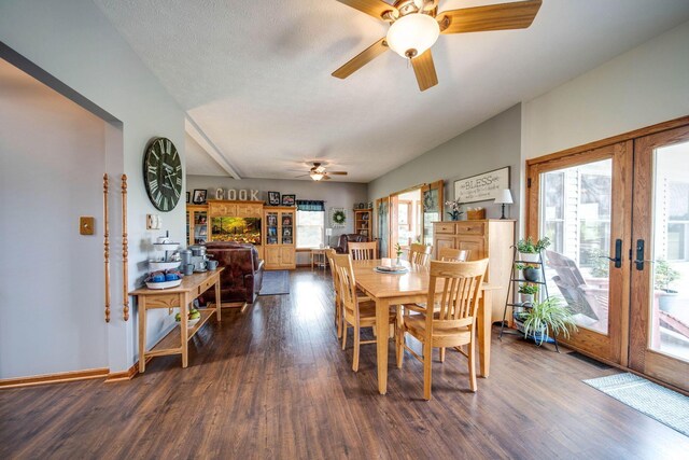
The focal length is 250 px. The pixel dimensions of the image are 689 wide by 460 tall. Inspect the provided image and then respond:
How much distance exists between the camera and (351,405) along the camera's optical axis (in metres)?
1.73

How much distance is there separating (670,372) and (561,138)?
7.07 ft

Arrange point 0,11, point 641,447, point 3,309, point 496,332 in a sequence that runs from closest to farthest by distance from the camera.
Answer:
1. point 0,11
2. point 641,447
3. point 3,309
4. point 496,332

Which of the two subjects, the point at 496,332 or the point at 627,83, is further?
the point at 496,332

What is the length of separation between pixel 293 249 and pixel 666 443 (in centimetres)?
692

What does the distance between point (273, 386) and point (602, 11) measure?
138 inches

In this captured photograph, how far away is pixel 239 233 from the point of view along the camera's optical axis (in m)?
7.14

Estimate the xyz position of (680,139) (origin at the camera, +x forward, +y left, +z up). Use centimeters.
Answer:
(187, -247, 66)

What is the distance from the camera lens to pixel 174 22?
180 centimetres

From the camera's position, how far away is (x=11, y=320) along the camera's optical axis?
1.91 meters

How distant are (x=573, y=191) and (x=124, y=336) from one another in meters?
4.33

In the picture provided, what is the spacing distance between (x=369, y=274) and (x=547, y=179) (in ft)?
7.53

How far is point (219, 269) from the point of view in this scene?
311cm

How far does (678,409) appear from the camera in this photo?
1.68m

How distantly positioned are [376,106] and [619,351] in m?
3.36

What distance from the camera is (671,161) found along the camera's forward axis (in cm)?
194

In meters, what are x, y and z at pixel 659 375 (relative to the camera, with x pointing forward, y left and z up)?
(1.97, -2.43, -1.12)

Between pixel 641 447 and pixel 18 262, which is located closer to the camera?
pixel 641 447

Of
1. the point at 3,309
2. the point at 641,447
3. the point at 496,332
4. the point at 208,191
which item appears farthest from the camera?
the point at 208,191

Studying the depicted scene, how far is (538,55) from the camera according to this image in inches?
85.0

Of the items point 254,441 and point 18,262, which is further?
point 18,262

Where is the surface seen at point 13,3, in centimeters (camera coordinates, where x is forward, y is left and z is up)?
(121, 157, 107)

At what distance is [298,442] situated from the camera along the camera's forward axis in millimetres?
1436
